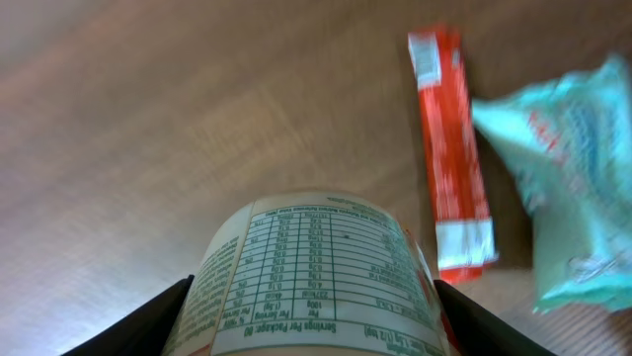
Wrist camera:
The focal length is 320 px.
From the viewpoint of this shot, is point column 192, row 339 under 35 mm away? No
What is the true 3D distance from point column 612, row 285 to point column 51, row 86? Roughly is fine. Approximately 370 mm
how much behind point column 346, row 260 is point column 238, row 146
Roughly is fine. Approximately 147 mm
What distance is point column 51, row 86 from the camera at? Roughly is fine. Approximately 246 mm
need distance point column 176, row 33 to point column 192, row 339
Roughly is fine. Approximately 241 mm
Which of point column 612, row 285 or point column 176, row 33 is the shorter distance from the camera? Point column 612, row 285
Depth estimate for point column 243, row 311, please. Roughly is fine. Approximately 61 mm
How far are point column 346, row 260 and point column 238, row 146 from each other? Roughly is fine. Approximately 162 mm
